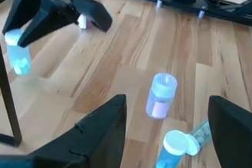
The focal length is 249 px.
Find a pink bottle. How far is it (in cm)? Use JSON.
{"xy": [161, 94], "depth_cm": 32.2}
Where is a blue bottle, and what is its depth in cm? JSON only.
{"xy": [171, 151], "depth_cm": 25.1}
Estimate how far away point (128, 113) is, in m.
0.354
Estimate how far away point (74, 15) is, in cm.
32.7
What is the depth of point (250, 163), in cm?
7.3
